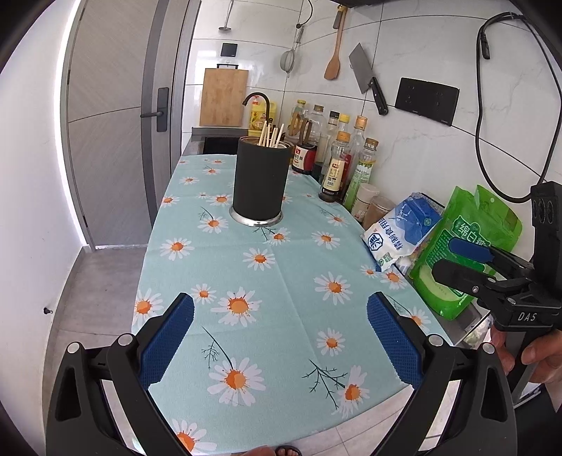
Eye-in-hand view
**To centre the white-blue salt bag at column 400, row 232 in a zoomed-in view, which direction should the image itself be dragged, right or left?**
left

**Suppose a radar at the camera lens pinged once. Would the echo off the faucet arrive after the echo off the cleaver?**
yes

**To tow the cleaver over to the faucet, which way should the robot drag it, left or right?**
left

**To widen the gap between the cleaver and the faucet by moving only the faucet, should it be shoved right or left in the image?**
left

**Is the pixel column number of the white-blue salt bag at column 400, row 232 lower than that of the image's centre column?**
no

